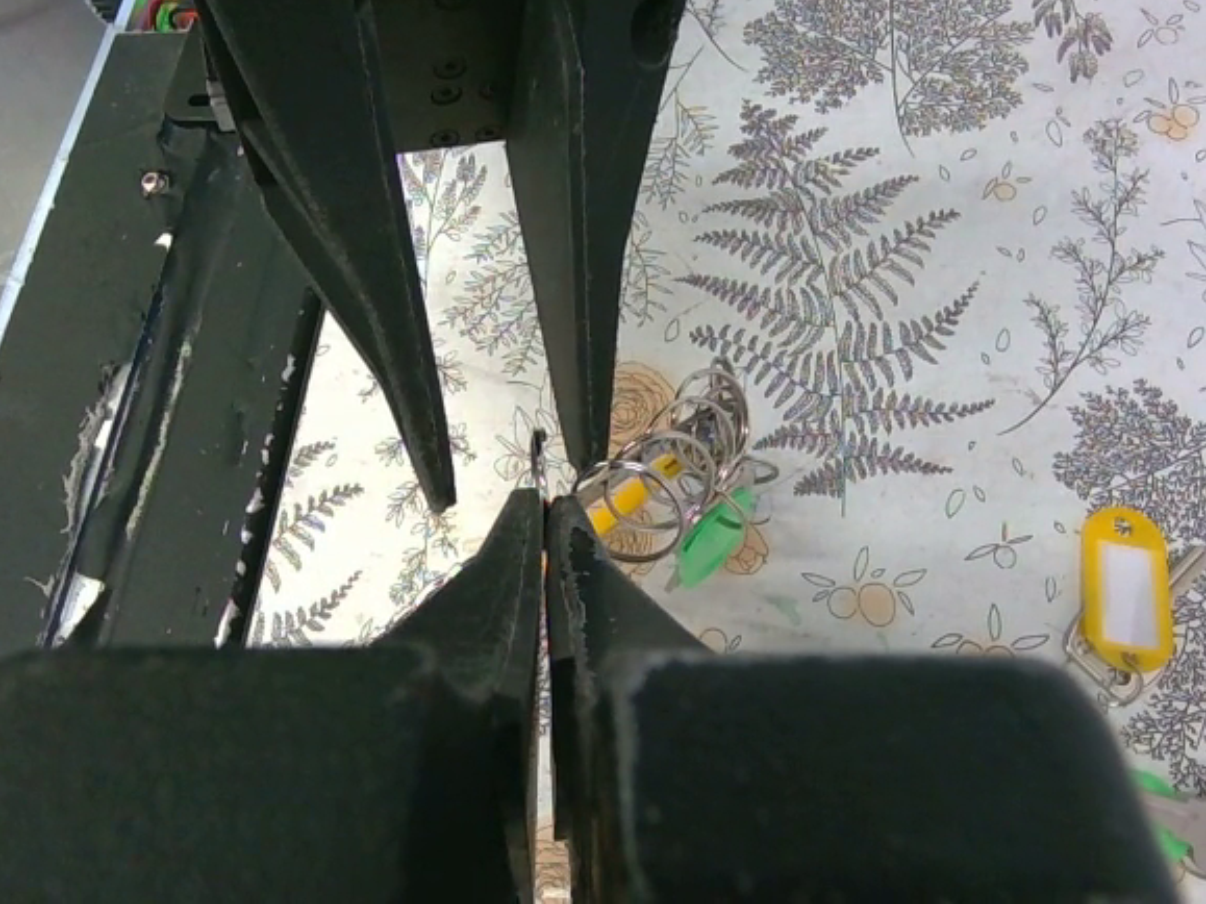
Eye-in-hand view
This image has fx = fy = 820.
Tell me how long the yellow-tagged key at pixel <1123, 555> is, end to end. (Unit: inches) 1.9
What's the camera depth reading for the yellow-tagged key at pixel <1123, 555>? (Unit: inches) 9.3
